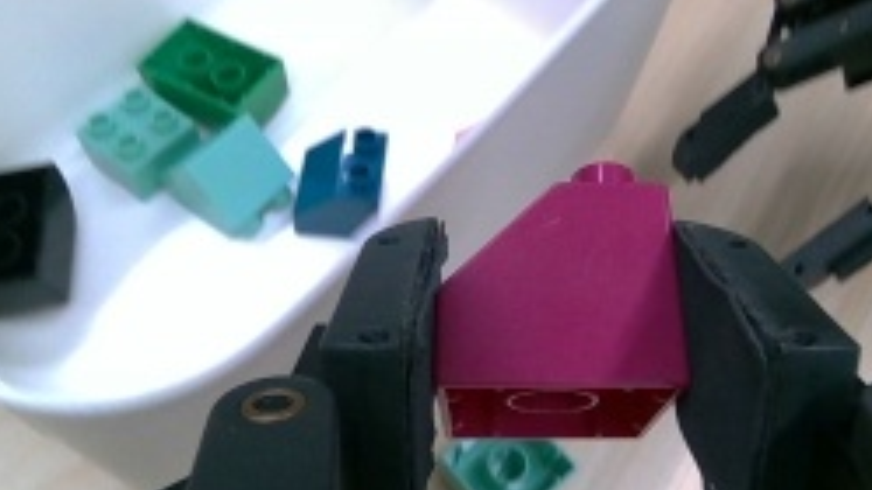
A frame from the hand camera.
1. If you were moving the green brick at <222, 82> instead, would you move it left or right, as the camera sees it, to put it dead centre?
right
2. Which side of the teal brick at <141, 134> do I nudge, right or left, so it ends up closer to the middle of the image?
left
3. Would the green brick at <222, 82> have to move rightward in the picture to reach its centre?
yes
